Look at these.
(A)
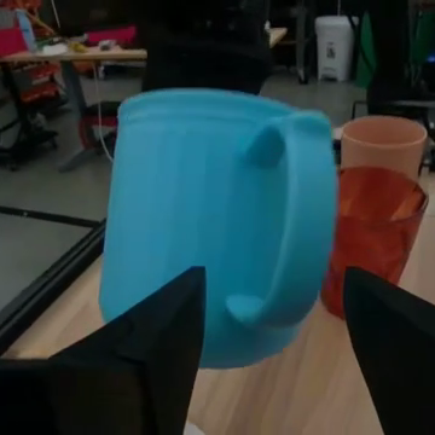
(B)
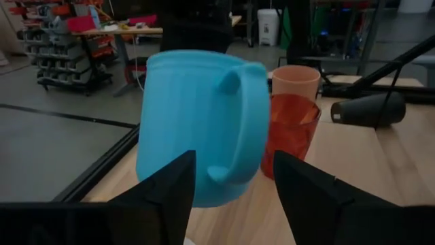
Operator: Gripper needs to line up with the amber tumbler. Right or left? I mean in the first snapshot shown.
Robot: Right
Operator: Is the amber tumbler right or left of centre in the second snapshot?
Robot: Right
